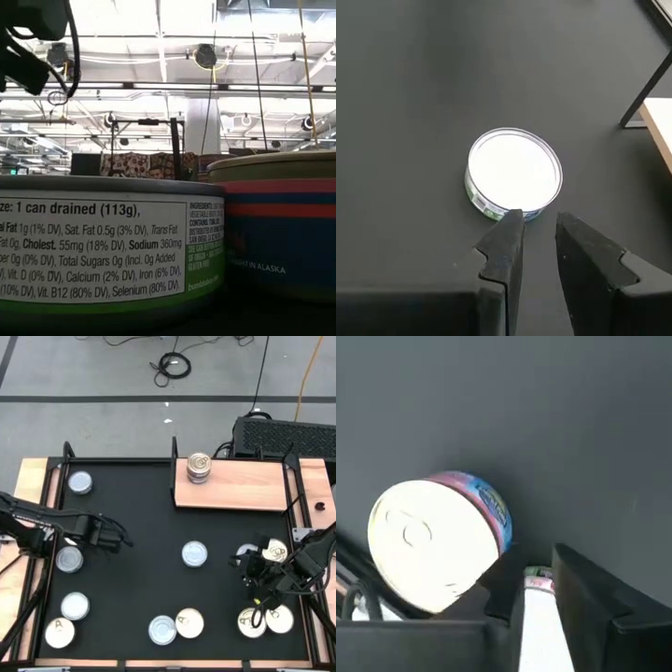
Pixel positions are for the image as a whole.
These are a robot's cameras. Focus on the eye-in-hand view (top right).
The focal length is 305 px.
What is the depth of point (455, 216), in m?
0.263
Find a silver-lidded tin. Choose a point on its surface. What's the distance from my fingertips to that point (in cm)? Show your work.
Where the fingertips would meet: pixel (544, 220), depth ≈ 10.9 cm
Silver-lidded tin: pixel (514, 175), depth ≈ 26.1 cm
Ahead = object depth − fingertip depth = 26.1 − 10.9 = 15.2 cm
Right of the fingertips ≈ -1.1 cm
Down from the fingertips ≈ -1.3 cm
Total distance = √(ahead² + right² + down²) = √(15.2² + (-1.1)² + (-1.3)²) = 15.3 cm
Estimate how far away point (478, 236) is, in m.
0.259
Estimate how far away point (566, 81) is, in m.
0.398
